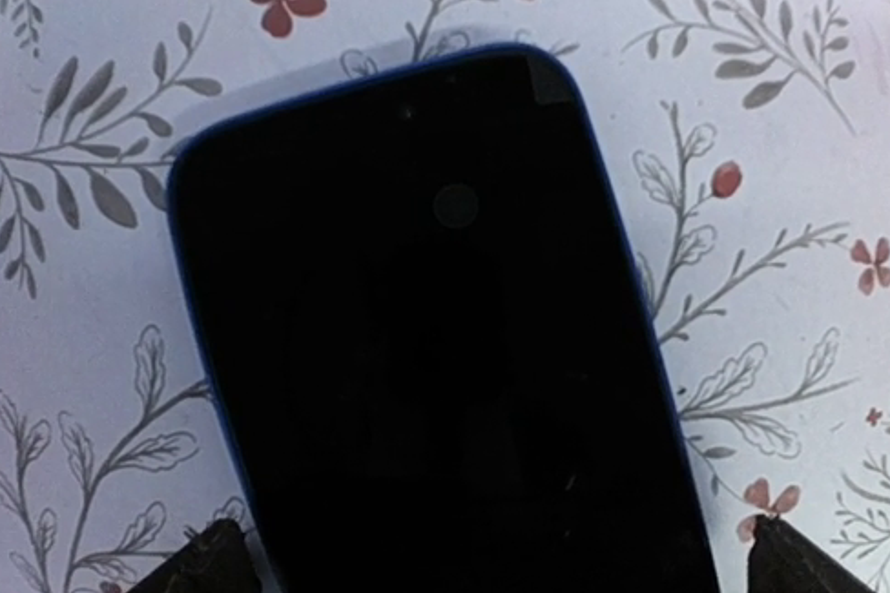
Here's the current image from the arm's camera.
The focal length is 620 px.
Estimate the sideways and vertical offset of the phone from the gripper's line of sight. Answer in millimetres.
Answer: 8 left, 26 up
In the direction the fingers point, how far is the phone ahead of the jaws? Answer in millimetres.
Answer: 16
